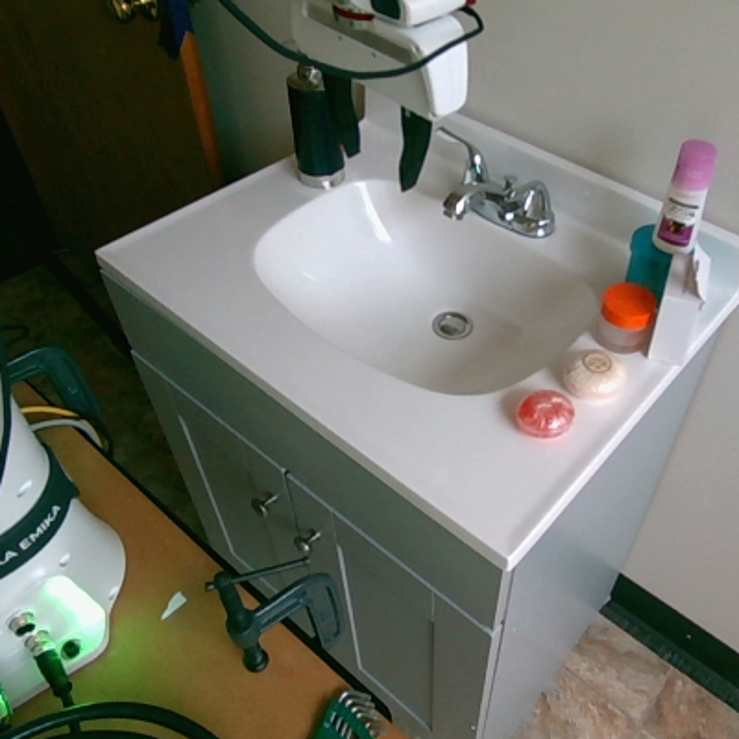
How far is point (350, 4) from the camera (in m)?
0.58
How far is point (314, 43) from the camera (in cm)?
65.8
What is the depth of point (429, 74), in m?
0.57
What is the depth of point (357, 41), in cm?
61.5
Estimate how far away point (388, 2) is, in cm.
54.2
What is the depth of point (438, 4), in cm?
54.2
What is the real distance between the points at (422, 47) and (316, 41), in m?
0.15
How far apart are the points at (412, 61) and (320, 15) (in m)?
0.12
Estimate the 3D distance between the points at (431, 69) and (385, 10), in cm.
5.4
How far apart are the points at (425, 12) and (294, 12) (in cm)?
18.0
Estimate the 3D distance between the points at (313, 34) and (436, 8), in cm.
16.3
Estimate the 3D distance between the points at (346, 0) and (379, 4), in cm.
3.3
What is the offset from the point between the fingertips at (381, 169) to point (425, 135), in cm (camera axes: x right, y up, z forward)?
4.7, 1.3, -6.5
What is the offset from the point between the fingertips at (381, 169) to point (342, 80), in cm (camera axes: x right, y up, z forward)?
-3.1, 7.2, -4.2
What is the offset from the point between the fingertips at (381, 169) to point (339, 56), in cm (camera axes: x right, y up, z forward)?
-2.9, 8.0, -7.5
